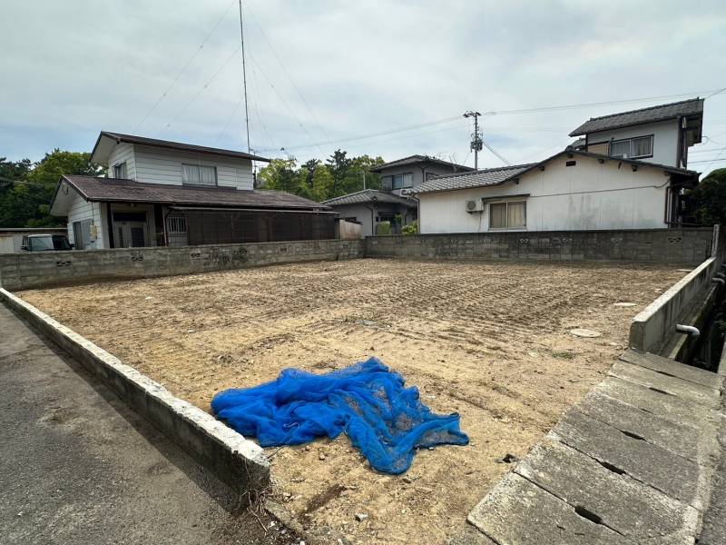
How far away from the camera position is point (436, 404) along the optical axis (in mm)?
2830

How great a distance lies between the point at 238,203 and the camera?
590 inches

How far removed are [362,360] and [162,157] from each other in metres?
15.6

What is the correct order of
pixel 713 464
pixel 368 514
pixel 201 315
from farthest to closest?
pixel 201 315 > pixel 713 464 > pixel 368 514

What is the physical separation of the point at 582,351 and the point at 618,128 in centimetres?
1695

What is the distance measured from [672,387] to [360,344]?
9.77 ft

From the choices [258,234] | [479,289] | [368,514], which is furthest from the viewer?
[258,234]

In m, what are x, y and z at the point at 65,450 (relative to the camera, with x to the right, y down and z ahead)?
(-1.99, 1.20, 2.44)

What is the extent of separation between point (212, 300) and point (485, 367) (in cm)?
573

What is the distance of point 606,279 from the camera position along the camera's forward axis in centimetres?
875

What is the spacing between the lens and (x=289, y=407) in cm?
269

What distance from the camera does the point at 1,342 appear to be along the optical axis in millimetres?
5000

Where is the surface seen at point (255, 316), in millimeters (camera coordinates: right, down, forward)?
(-1723, 705, 5840)

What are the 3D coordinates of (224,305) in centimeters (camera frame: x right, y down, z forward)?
(-258, 62, 680)

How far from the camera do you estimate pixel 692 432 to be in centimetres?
257

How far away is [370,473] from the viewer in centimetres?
208

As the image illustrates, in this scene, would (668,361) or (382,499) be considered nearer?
(382,499)

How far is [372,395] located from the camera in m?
2.80

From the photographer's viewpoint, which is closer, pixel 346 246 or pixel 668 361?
pixel 668 361

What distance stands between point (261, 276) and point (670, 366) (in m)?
9.82

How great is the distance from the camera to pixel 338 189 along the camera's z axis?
115 feet

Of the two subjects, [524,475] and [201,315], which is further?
[201,315]

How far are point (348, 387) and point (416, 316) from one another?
111 inches
